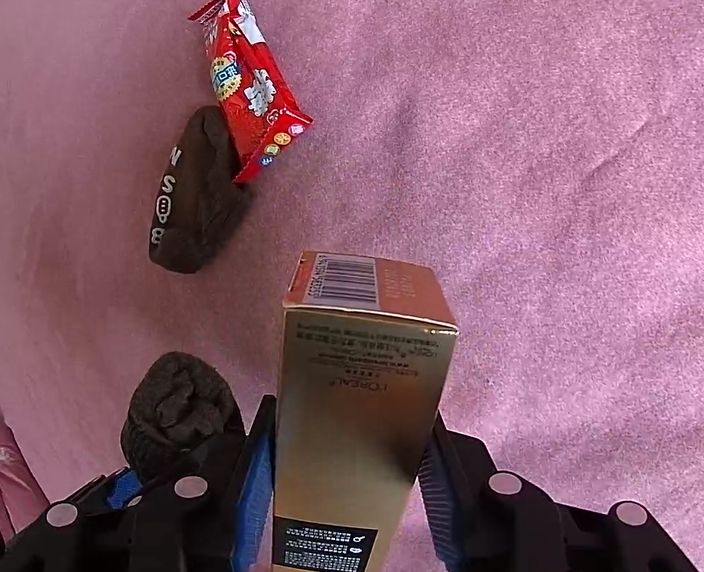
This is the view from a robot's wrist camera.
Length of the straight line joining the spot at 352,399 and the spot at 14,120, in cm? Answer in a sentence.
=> Measured in 3D, the distance from the spot at 352,399 to the spot at 14,120 is 65.5 cm.
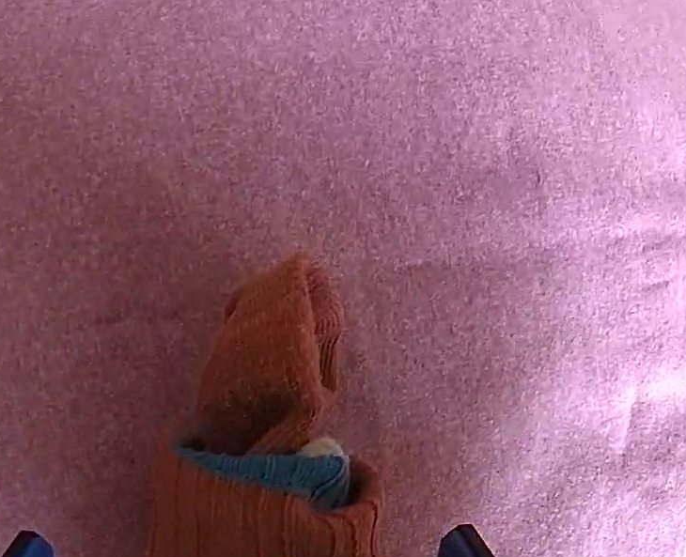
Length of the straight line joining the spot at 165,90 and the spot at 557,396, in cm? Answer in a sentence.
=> Measured in 3D, the distance from the spot at 165,90 to the spot at 557,396 is 14.4 cm.
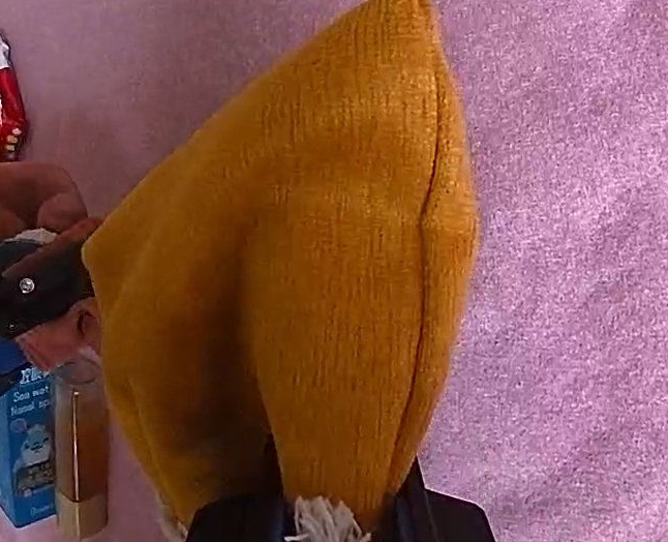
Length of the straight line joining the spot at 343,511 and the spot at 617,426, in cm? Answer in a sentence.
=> Measured in 3D, the distance from the spot at 343,511 to the spot at 617,426 is 10.7 cm.
